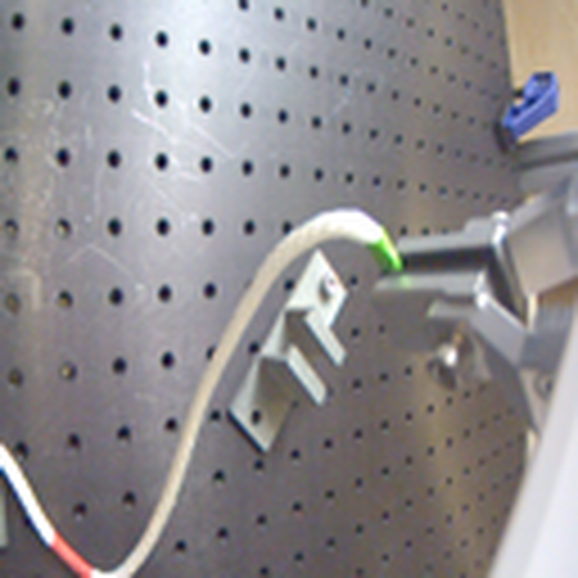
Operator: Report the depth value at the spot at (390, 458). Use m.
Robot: 0.310 meters
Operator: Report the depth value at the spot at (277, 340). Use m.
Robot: 0.255 meters
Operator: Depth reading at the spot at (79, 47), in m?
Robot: 0.196 meters
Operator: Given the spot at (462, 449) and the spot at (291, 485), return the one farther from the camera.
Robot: the spot at (462, 449)
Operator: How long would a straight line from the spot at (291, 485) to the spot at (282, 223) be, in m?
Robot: 0.112 meters
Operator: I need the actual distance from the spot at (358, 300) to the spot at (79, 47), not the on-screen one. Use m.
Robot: 0.194 meters
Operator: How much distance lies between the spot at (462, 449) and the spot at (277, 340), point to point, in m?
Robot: 0.196 meters
